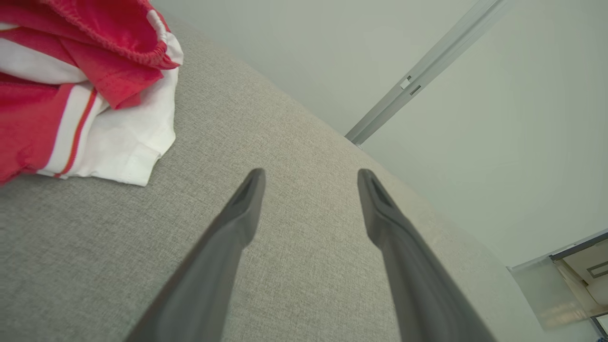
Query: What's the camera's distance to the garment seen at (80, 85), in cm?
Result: about 15 cm
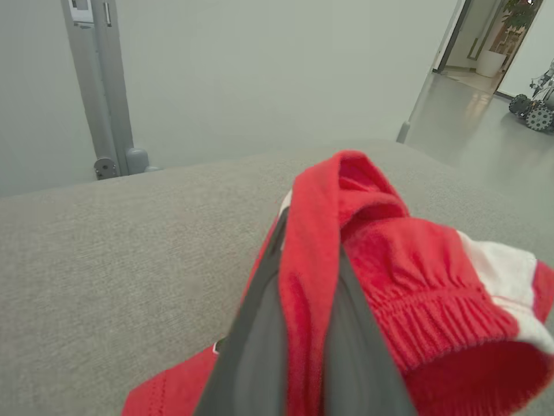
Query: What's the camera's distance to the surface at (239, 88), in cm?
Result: about 64 cm
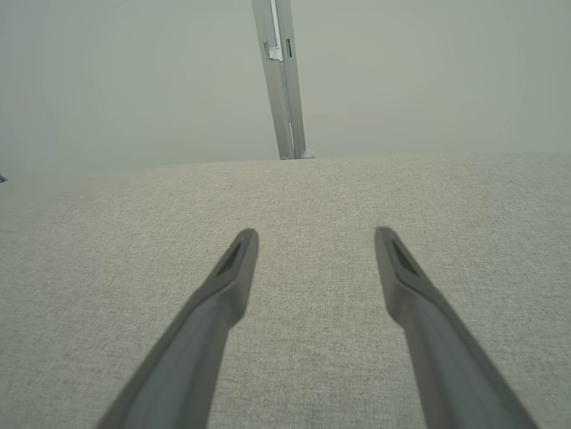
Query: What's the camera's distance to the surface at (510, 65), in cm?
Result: about 56 cm
